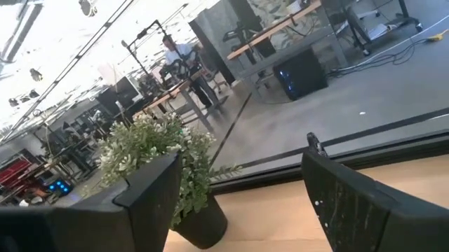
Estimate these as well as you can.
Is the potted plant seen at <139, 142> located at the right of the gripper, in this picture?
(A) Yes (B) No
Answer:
B
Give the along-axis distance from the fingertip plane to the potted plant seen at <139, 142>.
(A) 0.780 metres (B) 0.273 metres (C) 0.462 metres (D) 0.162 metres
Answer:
D
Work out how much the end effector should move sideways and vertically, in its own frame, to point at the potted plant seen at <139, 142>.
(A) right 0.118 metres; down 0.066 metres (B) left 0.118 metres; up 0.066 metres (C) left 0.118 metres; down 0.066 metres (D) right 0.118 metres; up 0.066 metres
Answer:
C
